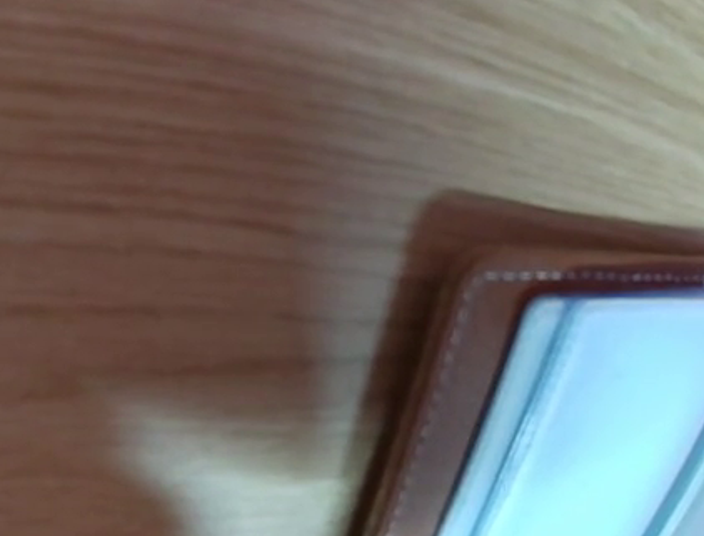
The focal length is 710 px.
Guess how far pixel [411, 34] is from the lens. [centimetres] Approximately 7.4 cm
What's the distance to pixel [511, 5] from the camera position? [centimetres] Approximately 7.7 cm
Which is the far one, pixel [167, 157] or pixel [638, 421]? Pixel [638, 421]
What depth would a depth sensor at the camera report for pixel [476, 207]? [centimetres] Approximately 8.9 cm
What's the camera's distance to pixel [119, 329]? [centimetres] Approximately 7.5 cm
